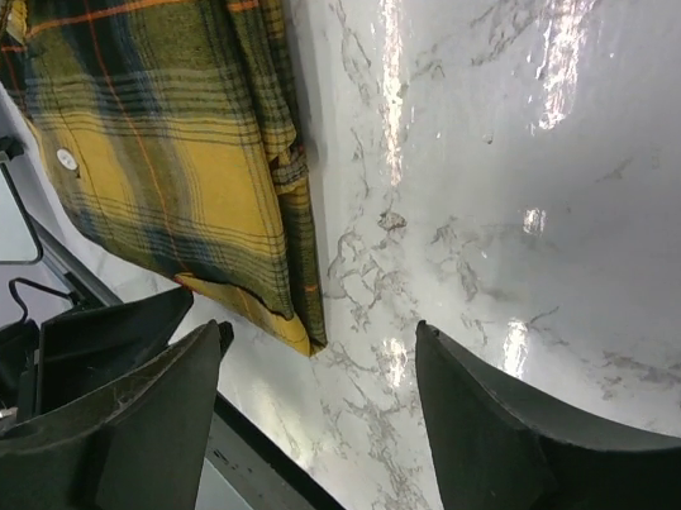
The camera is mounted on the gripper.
How far is point x=38, y=72 from me, looking through this camera? Round it. Answer in a sentence.
Point x=38, y=72 is at a depth of 9 inches.
Which is the closer of the two, point x=196, y=120 or point x=579, y=227? Answer in a sentence.
Checking point x=196, y=120 against point x=579, y=227, the one with less depth is point x=579, y=227.
Can you measure point x=196, y=120 to point x=386, y=454? Round it. Answer in a sentence.
The straight-line distance between point x=196, y=120 and point x=386, y=454 is 7 inches.
What's the distance from my viewpoint to point x=557, y=44? Round it. Answer in a sentence.
The depth of point x=557, y=44 is 4 inches.
So how far is point x=38, y=72 from point x=590, y=317? Round it. Answer in a sentence.
Between point x=38, y=72 and point x=590, y=317, the distance is 10 inches.
Point x=474, y=418 — depth? Round it. Answer in a sentence.
In camera coordinates, point x=474, y=418 has a depth of 4 inches.
Out of point x=590, y=317 and point x=386, y=454, which one is the farther away? Answer in a sentence.
Given point x=590, y=317 and point x=386, y=454, the farther one from the lens is point x=386, y=454.
